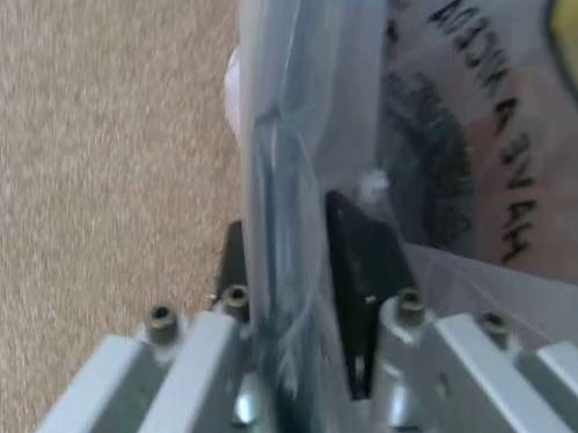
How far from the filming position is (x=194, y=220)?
0.328m

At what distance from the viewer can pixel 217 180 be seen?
0.331m

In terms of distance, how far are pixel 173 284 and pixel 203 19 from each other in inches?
6.99

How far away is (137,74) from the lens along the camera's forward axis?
325 millimetres

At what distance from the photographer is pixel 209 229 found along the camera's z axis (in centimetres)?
32.9

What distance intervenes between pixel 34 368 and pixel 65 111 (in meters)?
0.167

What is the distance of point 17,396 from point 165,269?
0.147 metres

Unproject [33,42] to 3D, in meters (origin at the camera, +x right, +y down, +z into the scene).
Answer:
(-0.221, -0.113, 0.315)

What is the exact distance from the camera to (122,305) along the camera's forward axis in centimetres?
32.0

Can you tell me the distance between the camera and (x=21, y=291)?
1.021 feet

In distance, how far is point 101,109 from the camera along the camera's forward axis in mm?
321

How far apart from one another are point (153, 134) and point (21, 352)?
179mm

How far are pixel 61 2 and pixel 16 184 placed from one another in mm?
124

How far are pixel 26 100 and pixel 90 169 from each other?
7.1 cm

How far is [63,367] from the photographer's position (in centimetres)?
31.4

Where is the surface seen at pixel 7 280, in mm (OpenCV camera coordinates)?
(-240, 41, 310)

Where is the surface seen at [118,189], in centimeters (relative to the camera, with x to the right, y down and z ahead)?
(-14.8, -1.8, 32.2)

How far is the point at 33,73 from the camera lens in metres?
0.315
